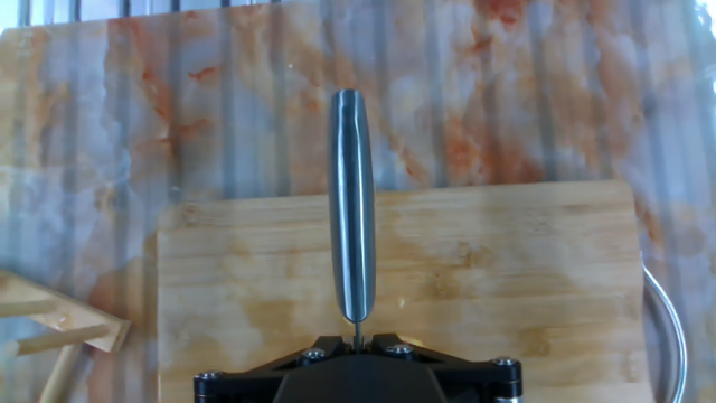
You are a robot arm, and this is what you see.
Query: From the camera, how far is the point at 262,73? (in cm) Reply in plain English.
Result: The z-distance from the camera to the point at 262,73 is 38.7 centimeters.
Query: Estimate depth: the point at 462,254. (in cm) Reply in plain English.
Result: The range from the camera to the point at 462,254 is 34.9 centimeters.
Query: How far into the scene is the point at 267,97, counting from the camera? (in cm) Reply in plain English.
Result: The point at 267,97 appears at a camera distance of 38.4 centimeters.
Query: need distance the point at 274,281 to the point at 262,73
(in cm) Reply in plain English.
Result: The straight-line distance between the point at 274,281 and the point at 262,73 is 15.9 centimeters.
Query: What is the direct line distance between the point at 267,97 and the point at 611,19? (in cm) Reply in plain English.
Result: The direct distance between the point at 267,97 and the point at 611,19 works out to 26.9 centimeters.
